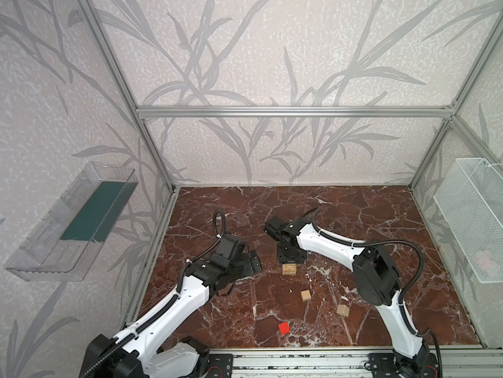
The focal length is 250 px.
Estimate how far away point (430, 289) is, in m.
0.92
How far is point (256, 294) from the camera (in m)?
0.90
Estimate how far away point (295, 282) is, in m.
0.93
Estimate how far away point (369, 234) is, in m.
1.07
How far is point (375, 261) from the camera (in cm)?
61.4
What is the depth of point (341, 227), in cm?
109.1
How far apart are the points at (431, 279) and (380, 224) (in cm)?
28.3
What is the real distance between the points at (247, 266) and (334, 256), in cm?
26.7
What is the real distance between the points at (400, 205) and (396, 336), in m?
0.68
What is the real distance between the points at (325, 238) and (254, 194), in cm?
65.5
